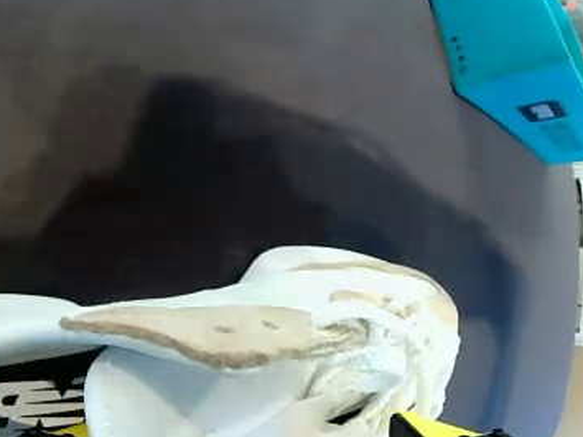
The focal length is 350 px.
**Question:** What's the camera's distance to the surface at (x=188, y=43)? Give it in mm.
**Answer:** Approx. 180 millimeters

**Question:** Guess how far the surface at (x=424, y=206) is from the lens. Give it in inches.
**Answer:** Approx. 10.7 inches

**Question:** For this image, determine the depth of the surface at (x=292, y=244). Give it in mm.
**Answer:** Approx. 200 millimeters

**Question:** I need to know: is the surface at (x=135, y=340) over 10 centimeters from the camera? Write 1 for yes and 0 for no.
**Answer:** 0

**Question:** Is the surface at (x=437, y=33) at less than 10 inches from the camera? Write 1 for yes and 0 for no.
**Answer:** 0

